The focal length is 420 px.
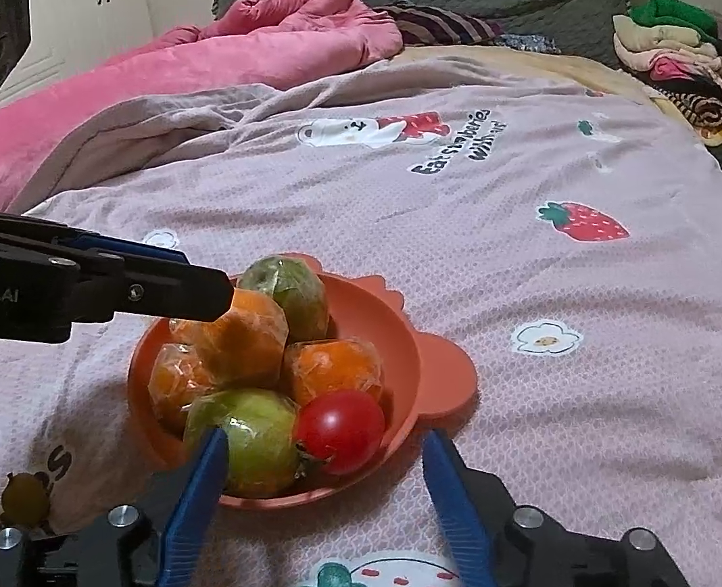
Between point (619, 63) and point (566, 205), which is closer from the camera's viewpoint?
point (566, 205)

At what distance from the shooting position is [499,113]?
1.691 feet

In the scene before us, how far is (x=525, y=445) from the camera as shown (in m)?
0.147

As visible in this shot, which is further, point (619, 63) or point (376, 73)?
point (619, 63)

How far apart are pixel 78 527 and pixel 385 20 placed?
161.0 cm

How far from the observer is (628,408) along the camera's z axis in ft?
0.488

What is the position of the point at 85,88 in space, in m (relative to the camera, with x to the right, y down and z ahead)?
(-0.385, -0.311, 0.449)

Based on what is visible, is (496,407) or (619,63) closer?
(496,407)

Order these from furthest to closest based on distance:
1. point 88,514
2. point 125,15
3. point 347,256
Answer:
point 125,15 → point 347,256 → point 88,514

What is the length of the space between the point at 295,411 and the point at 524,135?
427mm

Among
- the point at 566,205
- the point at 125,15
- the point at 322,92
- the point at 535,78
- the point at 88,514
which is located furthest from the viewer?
the point at 125,15

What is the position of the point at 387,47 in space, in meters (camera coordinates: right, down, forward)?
(0.092, -0.724, 1.066)

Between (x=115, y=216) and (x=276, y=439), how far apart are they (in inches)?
10.86

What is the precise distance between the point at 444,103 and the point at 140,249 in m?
0.509

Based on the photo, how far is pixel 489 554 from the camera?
0.065 metres

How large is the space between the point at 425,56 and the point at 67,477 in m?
1.294

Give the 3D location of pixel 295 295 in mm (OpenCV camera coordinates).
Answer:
(-29, 1, 187)

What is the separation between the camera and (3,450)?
0.152 m

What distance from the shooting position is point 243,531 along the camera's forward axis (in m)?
0.134

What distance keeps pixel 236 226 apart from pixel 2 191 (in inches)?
12.62

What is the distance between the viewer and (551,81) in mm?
688

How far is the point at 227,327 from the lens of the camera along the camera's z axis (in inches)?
5.82

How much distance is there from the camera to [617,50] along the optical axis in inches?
50.65
